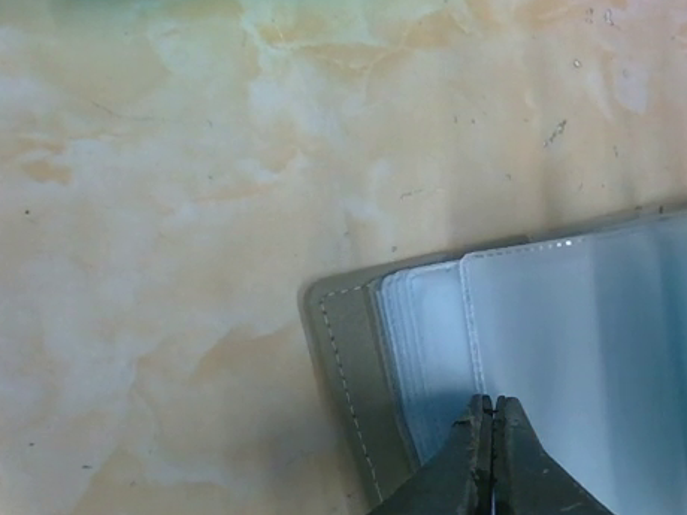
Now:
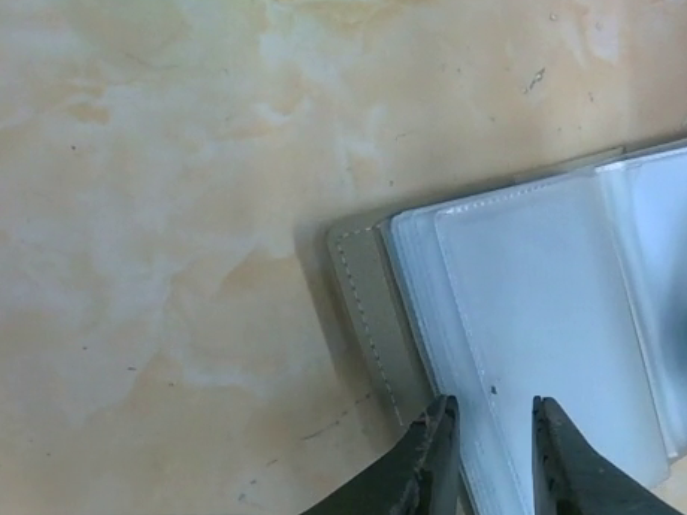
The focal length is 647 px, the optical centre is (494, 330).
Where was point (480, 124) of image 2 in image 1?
[494, 182]
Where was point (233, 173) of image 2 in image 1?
[214, 240]
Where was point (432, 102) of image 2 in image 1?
[442, 157]
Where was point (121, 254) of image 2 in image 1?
[79, 334]
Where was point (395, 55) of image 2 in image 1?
[402, 106]
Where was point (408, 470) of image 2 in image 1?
on the gripper
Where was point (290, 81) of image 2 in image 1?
[283, 134]
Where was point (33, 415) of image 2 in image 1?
out of view
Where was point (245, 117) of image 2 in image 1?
[230, 175]
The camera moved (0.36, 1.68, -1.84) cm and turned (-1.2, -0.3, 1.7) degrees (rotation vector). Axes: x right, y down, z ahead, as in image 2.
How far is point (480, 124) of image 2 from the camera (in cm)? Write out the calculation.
In image 1: (494, 182)
Lens distortion: small
With the camera's turn undone = (494, 182) rotated by (1.2, 0.3, -1.7) degrees = (493, 168)
Parallax in y = 168 − 124 = 44 px
Pixels from centre = 168 − 330 = -162 px
Depth = (focal length × move down − pixels from centre × move ahead) ÷ parallax = (647 × 1.68 − (-162) × (-1.84)) ÷ 44 = (1086.96 − 298.08) ÷ 44 = 788.88 ÷ 44 = 17.9 cm
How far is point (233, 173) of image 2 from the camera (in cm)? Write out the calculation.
In image 1: (214, 240)
Lens distortion: small
With the camera's turn undone = (214, 240) rotated by (1.2, 0.3, -1.7) degrees = (214, 235)
Parallax in y = 235 − 173 = 62 px
Pixels from centre = 235 − 330 = -95 px
Depth = (focal length × move down − pixels from centre × move ahead) ÷ parallax = (647 × 1.68 − (-95) × (-1.84)) ÷ 62 = (1086.96 − 174.8) ÷ 62 = 912.16 ÷ 62 = 14.7 cm
